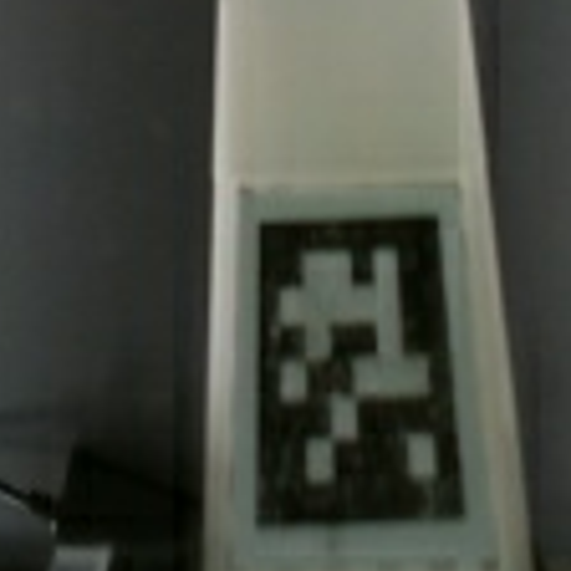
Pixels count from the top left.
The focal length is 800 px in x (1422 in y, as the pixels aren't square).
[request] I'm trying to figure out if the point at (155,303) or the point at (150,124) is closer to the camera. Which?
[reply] the point at (150,124)
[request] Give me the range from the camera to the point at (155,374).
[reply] 0.396 m
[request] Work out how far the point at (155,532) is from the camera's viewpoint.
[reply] 0.442 m
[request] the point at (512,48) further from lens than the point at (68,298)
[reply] no
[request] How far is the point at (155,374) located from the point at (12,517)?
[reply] 0.122 m
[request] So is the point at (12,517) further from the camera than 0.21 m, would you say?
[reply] yes
